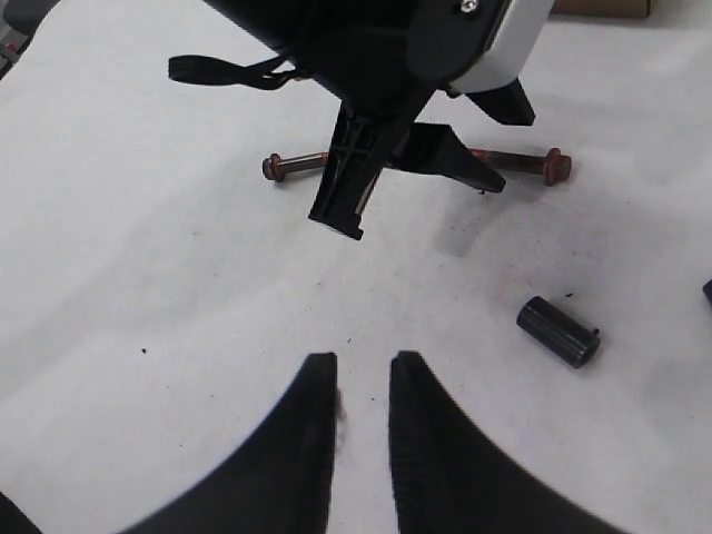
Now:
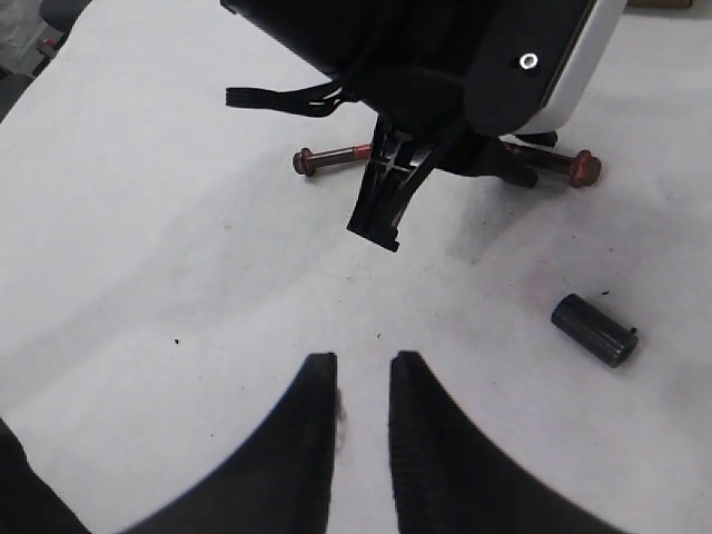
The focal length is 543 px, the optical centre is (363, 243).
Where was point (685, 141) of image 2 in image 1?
[644, 147]
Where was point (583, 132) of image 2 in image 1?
[551, 137]
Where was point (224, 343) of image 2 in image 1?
[192, 351]
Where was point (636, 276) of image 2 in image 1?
[599, 278]
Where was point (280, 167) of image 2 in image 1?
[250, 172]
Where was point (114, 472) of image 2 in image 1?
[78, 485]
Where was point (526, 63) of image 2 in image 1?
moved
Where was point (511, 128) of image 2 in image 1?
moved
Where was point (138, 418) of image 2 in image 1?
[104, 430]
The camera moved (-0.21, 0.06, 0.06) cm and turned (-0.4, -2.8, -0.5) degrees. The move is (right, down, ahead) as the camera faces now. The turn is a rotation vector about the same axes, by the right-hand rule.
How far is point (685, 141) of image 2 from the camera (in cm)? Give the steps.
In image 1: (644, 147)
Lens distortion: small
With the camera's turn undone = (644, 147) rotated by (0.4, 2.8, 0.5) degrees = (680, 143)
Parallax in x = 680 - 685 = -5 px, too small to triangulate
Estimated depth: about 27.7 cm
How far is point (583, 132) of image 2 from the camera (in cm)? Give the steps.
In image 1: (551, 137)
Lens distortion: small
With the camera's turn undone = (551, 137) rotated by (0.4, 2.8, 0.5) degrees = (583, 133)
Parallax in y = 133 - 132 = 1 px, too small to triangulate
Estimated depth: about 30.4 cm
